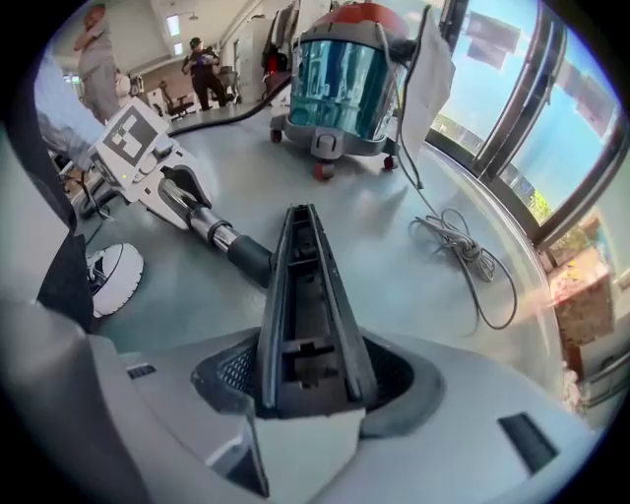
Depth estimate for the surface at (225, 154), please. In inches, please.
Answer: Its depth is about 15.5 in.
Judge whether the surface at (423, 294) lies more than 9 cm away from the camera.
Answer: yes
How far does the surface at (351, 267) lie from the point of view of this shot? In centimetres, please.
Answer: I'd estimate 22.2 cm.
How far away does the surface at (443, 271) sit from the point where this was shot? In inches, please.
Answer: Somewhere near 9.5 in.
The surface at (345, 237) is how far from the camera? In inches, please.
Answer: About 10.0 in from the camera.
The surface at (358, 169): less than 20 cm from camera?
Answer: no
